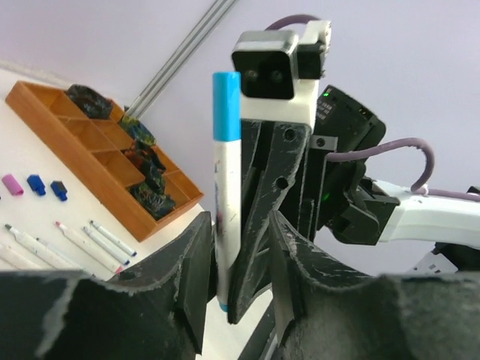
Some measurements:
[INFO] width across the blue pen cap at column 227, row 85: 1.2 cm
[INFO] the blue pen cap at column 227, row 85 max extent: 2.9 cm
